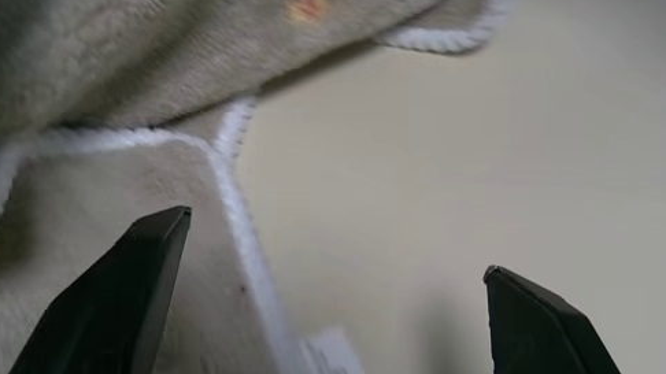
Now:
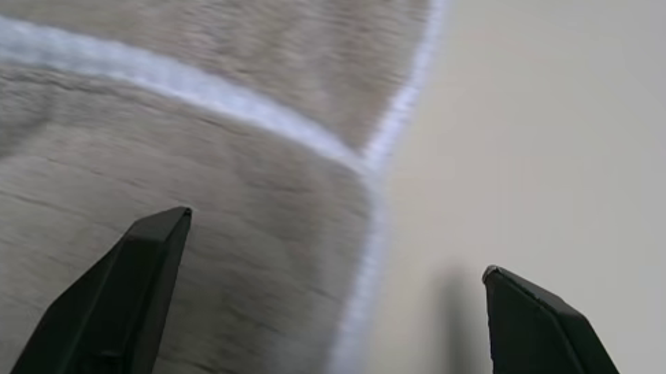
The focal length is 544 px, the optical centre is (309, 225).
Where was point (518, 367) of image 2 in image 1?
on the gripper
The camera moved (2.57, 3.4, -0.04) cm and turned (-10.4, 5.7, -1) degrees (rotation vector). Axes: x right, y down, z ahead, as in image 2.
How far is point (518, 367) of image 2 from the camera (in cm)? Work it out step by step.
Match in image 1: it moves with the camera, so can't triangulate
Estimated depth ≈ 10.9 cm
